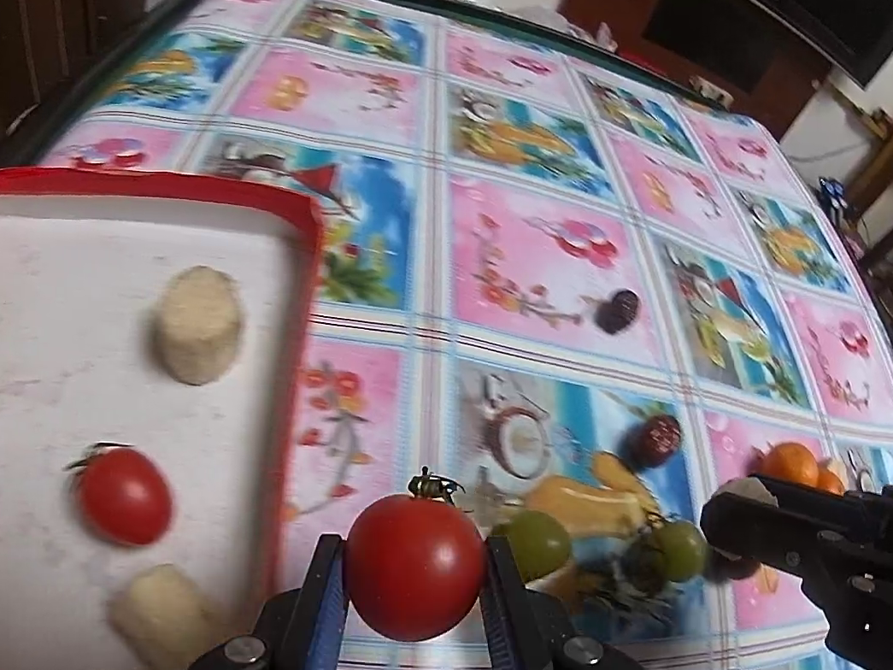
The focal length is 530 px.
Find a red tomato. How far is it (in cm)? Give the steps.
Pixel: (412, 555)
Edges: (344, 568), (485, 568)
Size in the image = 485 - 344 = 141 px
True size ≈ 2.9 cm
Distance from the camera = focal length × true size / size in the image = 530 × 2.9 / 141 = 10.9 cm
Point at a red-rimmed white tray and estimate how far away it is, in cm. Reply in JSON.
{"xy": [3, 355], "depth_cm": 17.6}
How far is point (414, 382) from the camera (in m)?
0.223
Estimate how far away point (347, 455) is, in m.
0.200
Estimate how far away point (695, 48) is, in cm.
120.9
